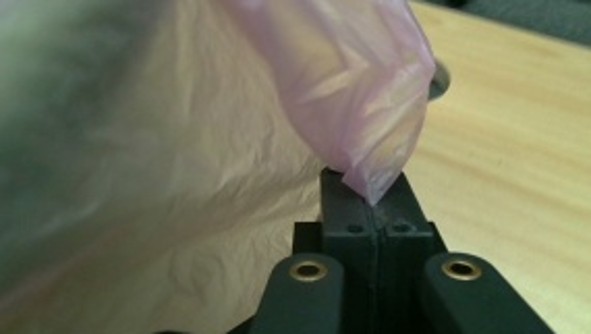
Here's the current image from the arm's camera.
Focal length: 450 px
Compared with the surface at (571, 88), is the surface at (401, 310) closer to the camera?
yep
How far from the camera would you say the surface at (119, 191) is? Tell me briefly.
Close to 19.3 cm.
What is the depth value of the surface at (550, 7)? Tell me briefly.
Close to 135.4 cm.
Find the depth of the surface at (424, 52). Tell me briefly.
I'd estimate 11.0 cm.
Need the closer of the surface at (390, 239) and the surface at (380, 25) to the camera. Tell me briefly.
That's the surface at (390, 239).
Give an estimate of the distance between the surface at (380, 25) and the surface at (550, 7). Tell me briefly.
Best guess: 154.1 cm.
